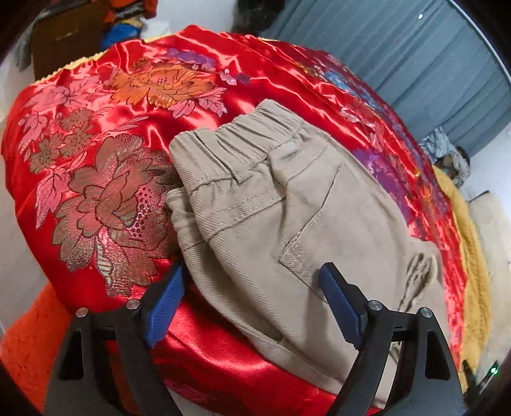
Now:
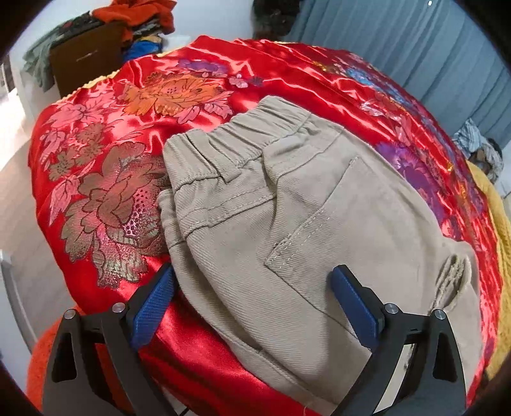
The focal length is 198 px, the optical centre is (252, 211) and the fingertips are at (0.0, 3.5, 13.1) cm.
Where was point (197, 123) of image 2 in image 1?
[192, 118]
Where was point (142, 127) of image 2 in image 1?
[136, 118]
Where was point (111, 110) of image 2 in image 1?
[97, 96]
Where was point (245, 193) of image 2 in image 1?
[258, 195]
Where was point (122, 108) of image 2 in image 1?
[110, 95]
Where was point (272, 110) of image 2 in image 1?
[271, 115]
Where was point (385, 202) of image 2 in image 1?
[366, 205]
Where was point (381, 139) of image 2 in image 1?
[357, 144]
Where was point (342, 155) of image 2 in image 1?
[332, 162]
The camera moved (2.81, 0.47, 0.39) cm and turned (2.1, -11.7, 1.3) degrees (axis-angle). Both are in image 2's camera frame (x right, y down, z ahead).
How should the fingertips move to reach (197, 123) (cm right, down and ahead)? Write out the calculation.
Match in image 1: (192, 118)
Lens distortion: large, but it has little effect on this depth
Without the rotation = (192, 118) rotated by (-2.1, 11.7, -1.3) degrees = (233, 131)
Disparity in x = 233 − 197 = 36 px
Pixels from centre = 233 − 252 = -19 px
Depth = (focal length × move right − pixels from centre × move ahead) / disparity = (198 × 2.81 − (-19) × 0.39) / 36 = (556.38 − (-7.41)) / 36 = 563.79 / 36 = 15.7 cm
Right of the camera ≈ -4.8 cm
Down from the camera ≈ -7.7 cm
Offset = (right, down, depth) − fingertips = (-4.8, -7.7, 15.7) − (0.0, 3.5, 13.1) = (-4.8, -11.2, 2.6) cm
Would closing now pinch that exact spot? no
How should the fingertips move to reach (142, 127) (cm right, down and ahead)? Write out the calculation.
Match in image 1: (136, 118)
Lens distortion: large, but it has little effect on this depth
Without the rotation = (136, 118) rotated by (-2.1, 11.7, -1.3) degrees = (185, 136)
Disparity in x = 185 − 142 = 43 px
Pixels from centre = 185 − 252 = -67 px
Depth = (focal length × move right − pixels from centre × move ahead) / disparity = (198 × 2.81 − (-67) × 0.39) / 43 = (556.38 − (-26.13)) / 43 = 582.51 / 43 = 13.5 cm
Right of the camera ≈ -9.1 cm
Down from the camera ≈ -7.0 cm
Offset = (right, down, depth) − fingertips = (-9.1, -7.0, 13.5) − (0.0, 3.5, 13.1) = (-9.1, -10.5, 0.4) cm
Would closing now pinch that exact spot? no
